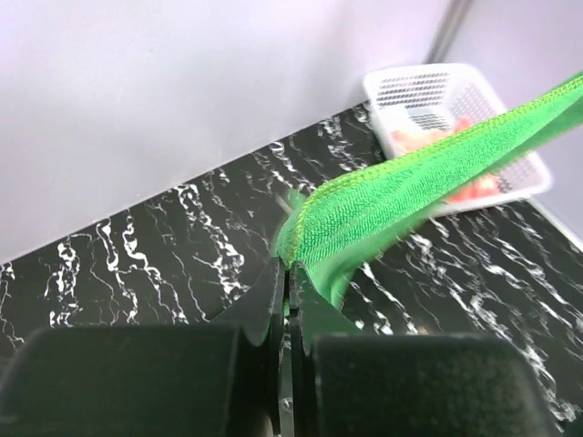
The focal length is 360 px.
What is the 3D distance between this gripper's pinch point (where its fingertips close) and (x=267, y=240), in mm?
513

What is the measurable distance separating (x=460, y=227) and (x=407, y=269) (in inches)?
5.89

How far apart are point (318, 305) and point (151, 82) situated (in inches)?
20.14

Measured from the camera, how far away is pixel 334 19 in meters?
0.600

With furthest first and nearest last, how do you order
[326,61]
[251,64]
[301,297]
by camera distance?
[326,61], [251,64], [301,297]

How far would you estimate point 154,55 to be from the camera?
475 mm

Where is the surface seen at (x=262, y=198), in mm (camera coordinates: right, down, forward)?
(-59, -45, 703)

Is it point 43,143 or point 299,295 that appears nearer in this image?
point 299,295

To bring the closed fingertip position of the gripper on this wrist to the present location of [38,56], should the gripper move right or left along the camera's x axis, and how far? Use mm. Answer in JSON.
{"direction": "left", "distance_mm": 287}

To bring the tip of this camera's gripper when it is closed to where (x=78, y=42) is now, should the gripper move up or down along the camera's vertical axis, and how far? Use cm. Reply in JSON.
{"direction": "up", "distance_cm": 22.9}

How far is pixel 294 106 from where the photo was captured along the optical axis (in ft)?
2.375

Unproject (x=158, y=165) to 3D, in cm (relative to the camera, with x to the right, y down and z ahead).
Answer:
(-24.4, -10.3, 64.1)

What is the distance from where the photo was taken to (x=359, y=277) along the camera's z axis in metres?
0.634

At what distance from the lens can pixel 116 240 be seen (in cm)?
64.4

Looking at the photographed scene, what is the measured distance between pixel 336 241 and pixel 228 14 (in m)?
0.462

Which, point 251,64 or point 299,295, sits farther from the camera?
point 251,64

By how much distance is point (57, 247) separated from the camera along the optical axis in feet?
2.076

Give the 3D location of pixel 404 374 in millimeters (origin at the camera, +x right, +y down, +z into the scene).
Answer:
(10, 14, 31)

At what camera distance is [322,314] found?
0.087 meters

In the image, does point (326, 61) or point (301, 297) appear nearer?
point (301, 297)

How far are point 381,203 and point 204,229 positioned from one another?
1.812 ft

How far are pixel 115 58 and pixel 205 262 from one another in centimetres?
34.4

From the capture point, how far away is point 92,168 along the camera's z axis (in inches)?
22.25

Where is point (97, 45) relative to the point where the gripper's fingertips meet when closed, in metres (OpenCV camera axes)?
(-0.235, -0.233, 0.277)

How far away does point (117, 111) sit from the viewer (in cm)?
51.1

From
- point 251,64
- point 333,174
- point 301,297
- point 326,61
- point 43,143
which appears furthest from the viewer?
point 333,174

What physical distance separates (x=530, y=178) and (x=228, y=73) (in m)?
0.579
